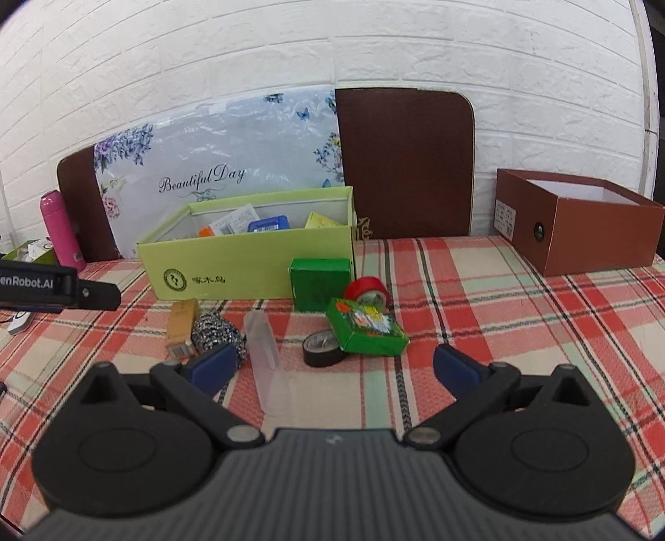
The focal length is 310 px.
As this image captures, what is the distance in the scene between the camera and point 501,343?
0.883 ft

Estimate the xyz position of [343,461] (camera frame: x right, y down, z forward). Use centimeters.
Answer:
(0.2, 3.5, 4.9)

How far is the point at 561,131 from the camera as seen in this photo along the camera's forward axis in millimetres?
410

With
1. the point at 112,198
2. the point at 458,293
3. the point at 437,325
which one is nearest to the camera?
the point at 437,325

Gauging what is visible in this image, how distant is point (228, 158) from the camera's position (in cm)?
45.5

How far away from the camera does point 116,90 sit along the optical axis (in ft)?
1.35

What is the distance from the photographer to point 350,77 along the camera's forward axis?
41.1 centimetres

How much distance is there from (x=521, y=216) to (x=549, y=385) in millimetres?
401

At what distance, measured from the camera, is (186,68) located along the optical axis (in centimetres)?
40.3

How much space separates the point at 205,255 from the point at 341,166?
0.24m

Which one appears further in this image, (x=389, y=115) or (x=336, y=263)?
(x=389, y=115)

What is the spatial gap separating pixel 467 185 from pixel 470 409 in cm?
46.2

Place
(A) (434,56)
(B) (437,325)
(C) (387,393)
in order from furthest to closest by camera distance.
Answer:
(A) (434,56), (B) (437,325), (C) (387,393)

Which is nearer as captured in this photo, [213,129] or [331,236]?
[331,236]

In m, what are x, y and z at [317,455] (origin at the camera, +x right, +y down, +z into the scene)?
(-0.003, 0.035, 0.050)

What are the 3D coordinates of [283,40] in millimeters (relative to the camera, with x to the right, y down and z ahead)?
(-78, -359, 384)

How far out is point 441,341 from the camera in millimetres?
284

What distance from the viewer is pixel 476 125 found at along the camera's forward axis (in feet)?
1.41

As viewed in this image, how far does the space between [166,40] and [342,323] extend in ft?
1.81

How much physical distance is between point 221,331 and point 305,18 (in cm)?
46.3

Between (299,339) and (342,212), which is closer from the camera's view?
(299,339)

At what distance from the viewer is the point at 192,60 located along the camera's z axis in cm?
39.7

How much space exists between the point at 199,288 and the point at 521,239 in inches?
17.85
